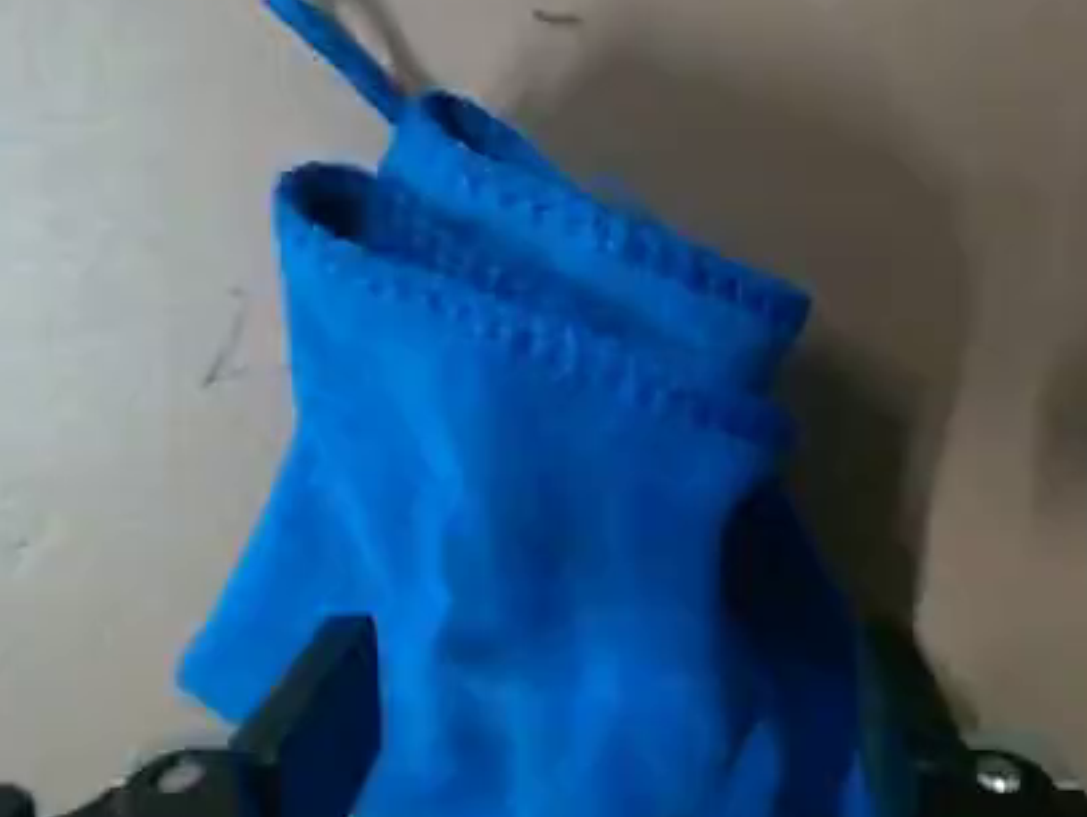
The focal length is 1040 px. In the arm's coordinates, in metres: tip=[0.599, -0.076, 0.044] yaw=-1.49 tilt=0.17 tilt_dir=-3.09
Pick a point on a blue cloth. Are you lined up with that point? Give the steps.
Blue cloth: at (520, 523)
Spot straight below the gripper: (624, 646)
Gap right in the image ≈ -0.013 m
Gap up in the image ≈ 0.026 m
Image right, in the arm's axes = (cos(yaw), sin(yaw)) = (cos(-1.49), sin(-1.49)) = (0.081, -0.997)
Image up, in the arm's axes = (-sin(yaw), cos(yaw)) = (0.997, 0.081)
Move = gap right × image right + gap up × image up = -0.013 × (0.081, -0.997) + 0.026 × (0.997, 0.081) = (0.025, 0.015) m
Target = tip + move = (0.599, -0.076) + (0.025, 0.015) = (0.624, -0.061) m
Length of the move = √(0.025² + 0.015²) = 0.029 m
Lined up (within 0.02 m)? 0.029 ≥ 0.02, so no
